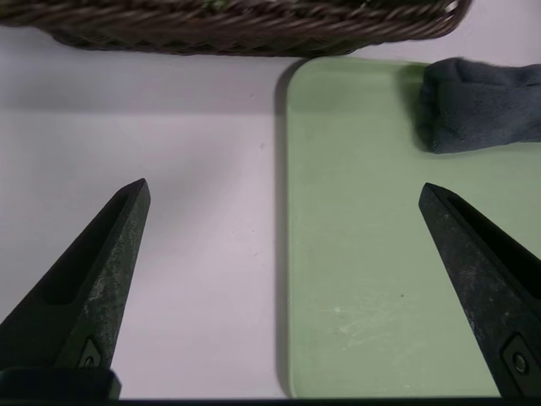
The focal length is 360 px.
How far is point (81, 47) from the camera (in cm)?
27.0
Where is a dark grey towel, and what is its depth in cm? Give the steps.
Position in the image: (490, 106)
Opposite edges: (510, 67), (510, 143)
Size in the image = 143 - 67 = 76 px
Actual size: about 5.6 cm
Depth = focal length * actual size / size in the image = 360 * 5.6 / 76 = 26.5 cm
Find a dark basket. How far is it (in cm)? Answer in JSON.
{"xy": [307, 29], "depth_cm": 19.2}
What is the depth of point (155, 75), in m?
0.282
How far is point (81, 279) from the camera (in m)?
0.081
